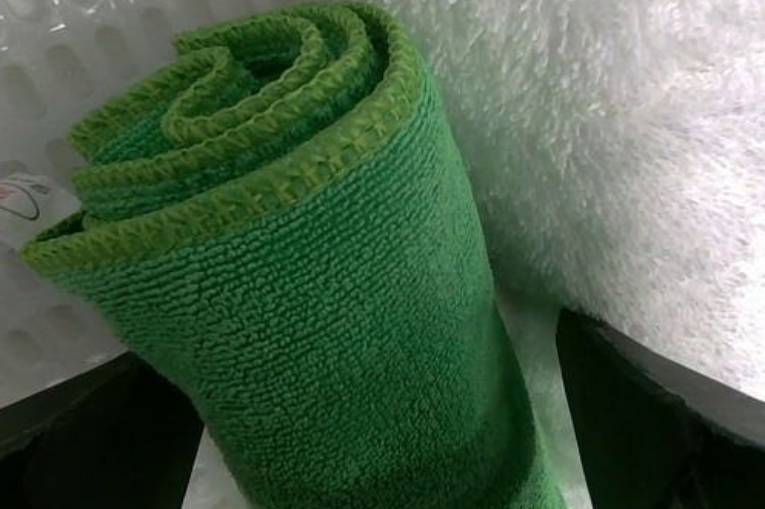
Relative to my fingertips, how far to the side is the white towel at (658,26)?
1.8in to the right
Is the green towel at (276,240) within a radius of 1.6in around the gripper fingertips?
no
